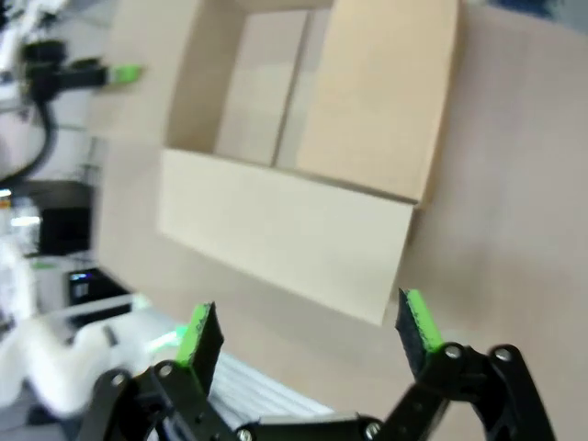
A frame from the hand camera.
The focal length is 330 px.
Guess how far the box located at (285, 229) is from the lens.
roughly 349 millimetres

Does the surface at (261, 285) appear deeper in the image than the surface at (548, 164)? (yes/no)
yes

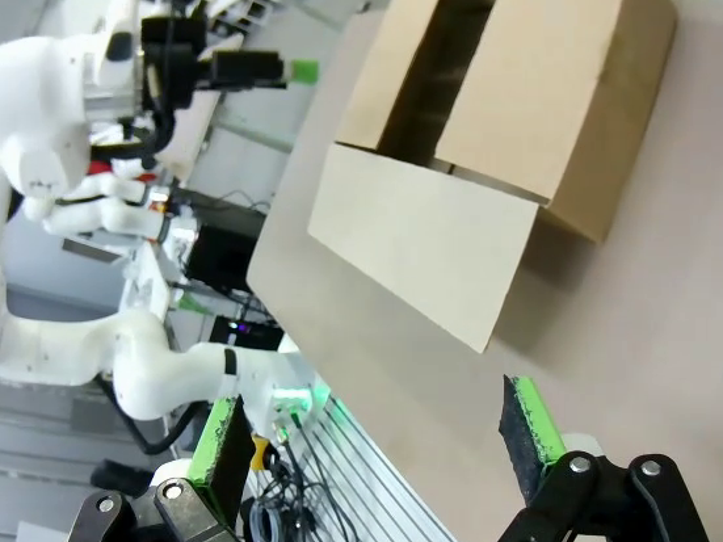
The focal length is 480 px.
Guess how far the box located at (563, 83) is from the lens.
roughly 324 millimetres

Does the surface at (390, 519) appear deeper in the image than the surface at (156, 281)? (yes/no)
no

